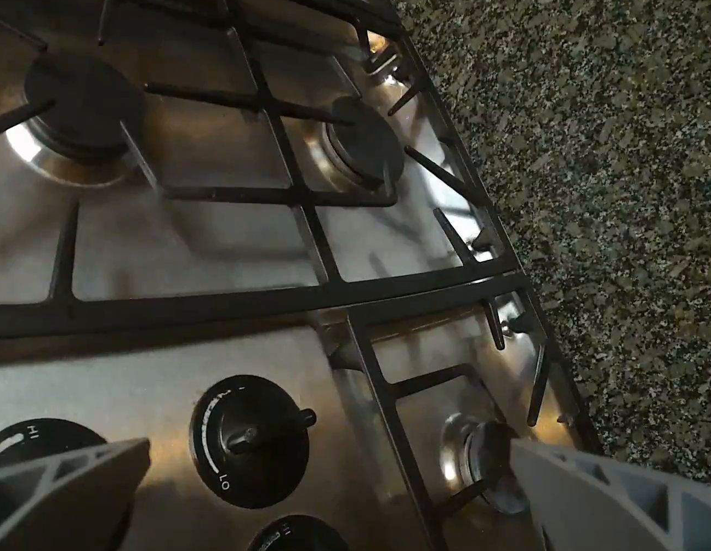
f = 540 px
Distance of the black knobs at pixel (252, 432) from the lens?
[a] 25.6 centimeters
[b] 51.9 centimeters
a

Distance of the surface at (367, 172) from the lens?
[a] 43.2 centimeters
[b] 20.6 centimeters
a

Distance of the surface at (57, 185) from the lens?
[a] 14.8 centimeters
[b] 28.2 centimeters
b

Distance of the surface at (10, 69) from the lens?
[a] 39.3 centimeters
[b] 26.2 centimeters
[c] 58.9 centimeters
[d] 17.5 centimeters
b

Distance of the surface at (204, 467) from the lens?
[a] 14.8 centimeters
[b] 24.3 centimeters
b

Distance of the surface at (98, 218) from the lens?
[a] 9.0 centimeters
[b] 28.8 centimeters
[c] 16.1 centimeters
b

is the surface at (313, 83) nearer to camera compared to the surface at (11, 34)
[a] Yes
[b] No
b

